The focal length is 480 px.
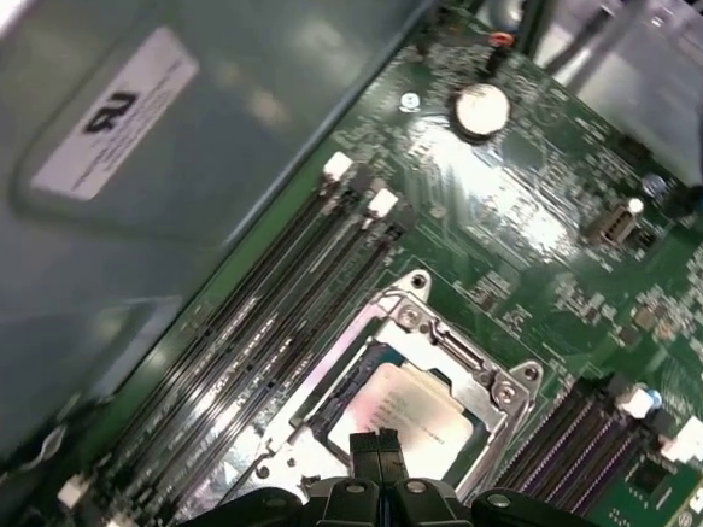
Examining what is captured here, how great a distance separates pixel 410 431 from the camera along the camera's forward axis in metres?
0.175

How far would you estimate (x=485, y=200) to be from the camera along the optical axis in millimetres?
186

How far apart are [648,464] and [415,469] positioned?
8.3cm

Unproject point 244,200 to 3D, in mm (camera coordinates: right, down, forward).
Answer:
(-36, -21, 161)

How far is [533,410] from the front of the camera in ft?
0.599

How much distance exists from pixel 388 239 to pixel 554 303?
0.069 meters

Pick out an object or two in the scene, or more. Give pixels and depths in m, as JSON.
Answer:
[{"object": "white label", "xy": [115, 115], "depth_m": 0.072}, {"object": "cpu", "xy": [412, 408], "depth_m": 0.175}]

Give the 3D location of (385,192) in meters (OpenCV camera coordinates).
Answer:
(0.012, -0.025, 0.167)

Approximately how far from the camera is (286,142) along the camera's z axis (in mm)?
157

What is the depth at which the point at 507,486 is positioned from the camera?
18.0cm

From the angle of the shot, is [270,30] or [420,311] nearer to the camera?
[270,30]

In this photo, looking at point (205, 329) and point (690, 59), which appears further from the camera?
point (690, 59)

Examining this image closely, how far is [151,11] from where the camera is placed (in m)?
0.064

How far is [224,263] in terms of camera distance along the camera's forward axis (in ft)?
0.601

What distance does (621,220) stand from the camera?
0.173 meters

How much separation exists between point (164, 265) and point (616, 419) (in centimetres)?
16.5

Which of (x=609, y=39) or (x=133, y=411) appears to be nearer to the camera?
(x=133, y=411)

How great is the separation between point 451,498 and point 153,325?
0.120 metres
